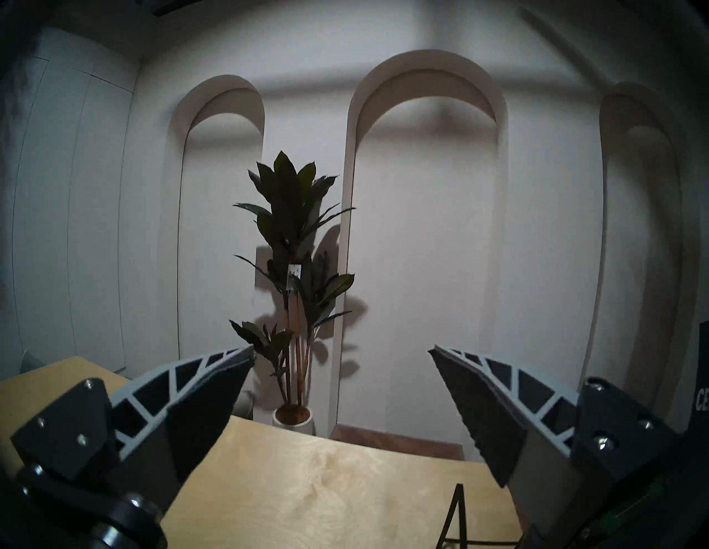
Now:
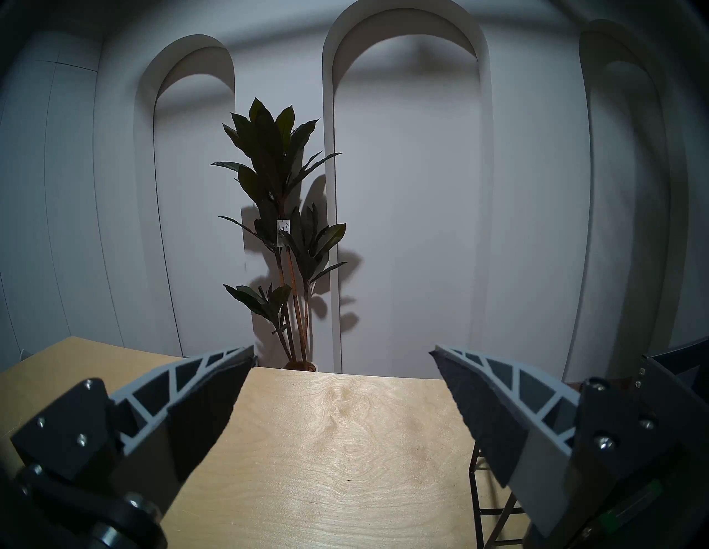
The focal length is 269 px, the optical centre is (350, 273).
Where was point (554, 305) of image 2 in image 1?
[557, 373]
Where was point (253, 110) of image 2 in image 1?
[277, 161]
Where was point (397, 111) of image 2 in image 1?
[414, 170]
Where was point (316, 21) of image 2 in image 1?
[345, 78]
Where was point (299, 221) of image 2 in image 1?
[310, 267]
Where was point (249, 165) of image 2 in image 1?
[269, 210]
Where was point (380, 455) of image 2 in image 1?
[353, 529]
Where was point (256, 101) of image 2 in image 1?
[281, 154]
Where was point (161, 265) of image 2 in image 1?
[174, 290]
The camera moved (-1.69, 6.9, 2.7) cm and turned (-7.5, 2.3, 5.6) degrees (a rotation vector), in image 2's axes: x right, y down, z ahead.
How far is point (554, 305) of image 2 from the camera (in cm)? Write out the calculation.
Same point in image 1: (557, 373)
Lens distortion: too large to triangulate
Depth by eye ~ 125.8 cm
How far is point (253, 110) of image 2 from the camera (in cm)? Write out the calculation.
Same point in image 1: (277, 161)
Lens distortion: too large to triangulate
Depth by eye ~ 96.6 cm
